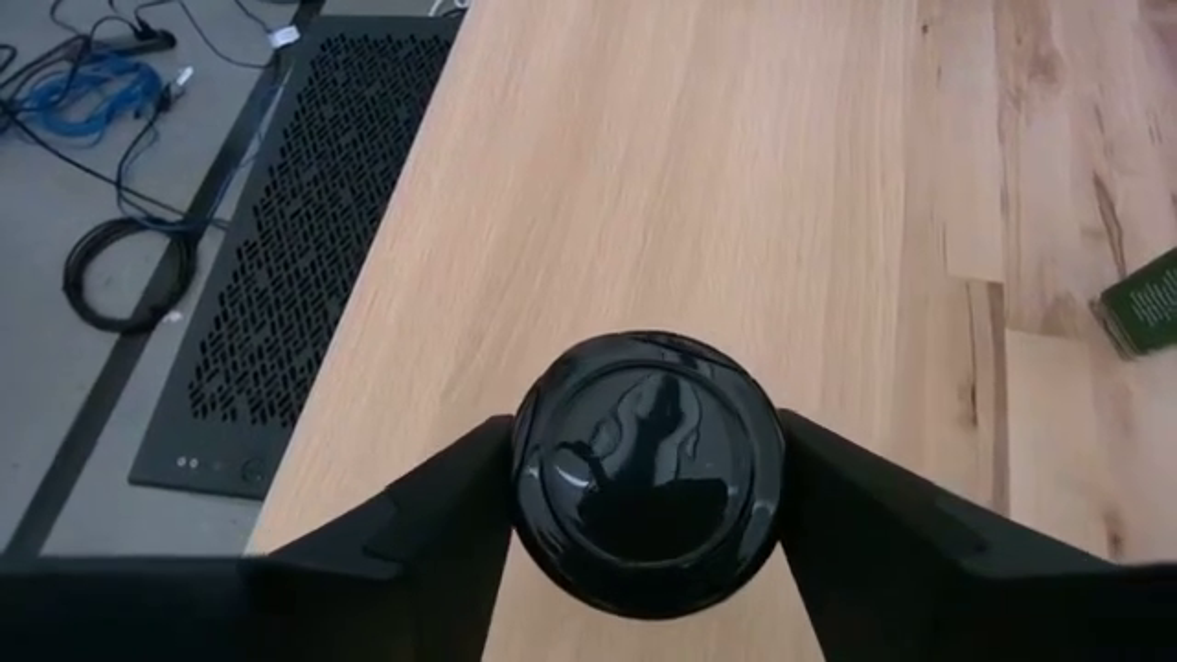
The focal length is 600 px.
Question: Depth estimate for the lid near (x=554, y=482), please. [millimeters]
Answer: 87

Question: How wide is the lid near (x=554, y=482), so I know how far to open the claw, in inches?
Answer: 1.6

